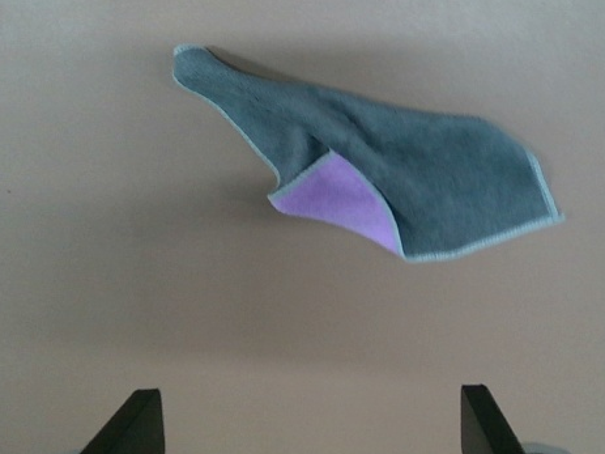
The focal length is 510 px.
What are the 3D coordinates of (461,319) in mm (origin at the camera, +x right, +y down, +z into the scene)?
(137, 80, 426)

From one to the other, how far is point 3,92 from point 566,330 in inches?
19.83

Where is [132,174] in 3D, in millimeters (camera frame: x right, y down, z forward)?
(-140, -44, 431)

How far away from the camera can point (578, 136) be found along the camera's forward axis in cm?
35.2

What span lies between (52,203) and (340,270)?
0.255 meters

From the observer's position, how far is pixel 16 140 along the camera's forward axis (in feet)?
1.438

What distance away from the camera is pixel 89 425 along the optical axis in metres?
0.550

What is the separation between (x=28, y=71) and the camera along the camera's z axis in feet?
1.355

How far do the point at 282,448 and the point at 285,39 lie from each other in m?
0.387

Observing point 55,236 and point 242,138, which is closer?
point 242,138

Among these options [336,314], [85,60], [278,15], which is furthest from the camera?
[336,314]

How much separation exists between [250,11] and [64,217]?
0.243 metres

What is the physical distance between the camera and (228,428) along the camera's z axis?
0.518 meters

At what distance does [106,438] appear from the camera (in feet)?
0.413

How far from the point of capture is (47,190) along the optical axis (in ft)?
1.480

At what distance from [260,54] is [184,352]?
283 millimetres

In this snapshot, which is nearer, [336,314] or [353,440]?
[336,314]

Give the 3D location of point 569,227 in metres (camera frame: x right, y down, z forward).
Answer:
(0.209, 0.000, 0.379)

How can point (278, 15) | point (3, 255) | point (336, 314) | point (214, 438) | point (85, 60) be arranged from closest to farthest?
point (278, 15), point (85, 60), point (336, 314), point (3, 255), point (214, 438)

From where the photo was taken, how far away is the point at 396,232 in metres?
0.401

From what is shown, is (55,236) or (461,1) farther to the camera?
(55,236)

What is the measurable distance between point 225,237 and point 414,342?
0.618ft

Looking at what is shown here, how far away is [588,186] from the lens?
1.194 feet
